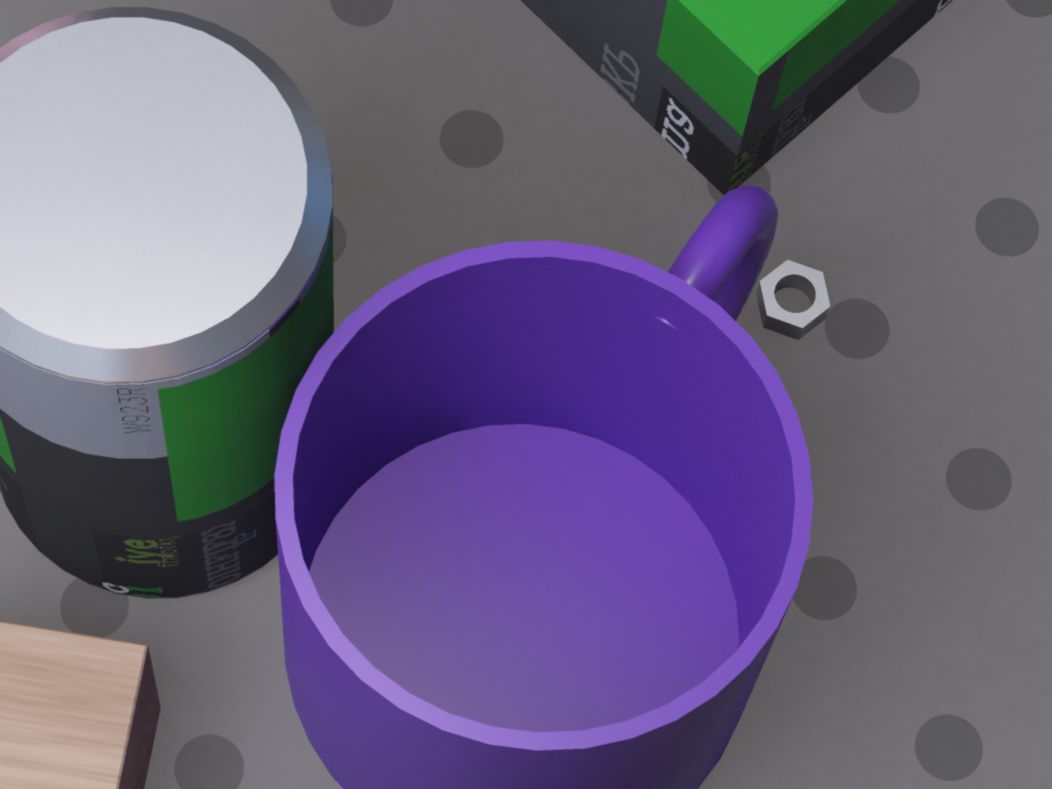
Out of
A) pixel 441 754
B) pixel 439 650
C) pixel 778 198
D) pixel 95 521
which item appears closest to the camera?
pixel 441 754

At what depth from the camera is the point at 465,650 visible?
1.998ft

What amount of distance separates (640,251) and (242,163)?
0.148 meters

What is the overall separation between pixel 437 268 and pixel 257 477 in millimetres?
51

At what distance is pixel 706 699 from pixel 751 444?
6.0 centimetres

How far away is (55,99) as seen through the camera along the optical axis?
1.692 ft

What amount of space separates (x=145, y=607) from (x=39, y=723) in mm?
57

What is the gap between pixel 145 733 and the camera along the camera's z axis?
0.587 metres

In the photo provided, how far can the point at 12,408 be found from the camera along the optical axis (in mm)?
532

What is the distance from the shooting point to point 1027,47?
66.6cm

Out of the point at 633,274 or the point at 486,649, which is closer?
the point at 633,274

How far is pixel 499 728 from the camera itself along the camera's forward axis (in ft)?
1.704

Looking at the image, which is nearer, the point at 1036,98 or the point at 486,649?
the point at 486,649

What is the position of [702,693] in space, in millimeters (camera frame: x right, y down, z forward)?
(29, 49, 523)

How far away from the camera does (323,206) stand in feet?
1.688

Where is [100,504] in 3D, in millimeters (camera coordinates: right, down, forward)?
(-74, 19, 560)

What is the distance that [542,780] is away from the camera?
1.764 ft

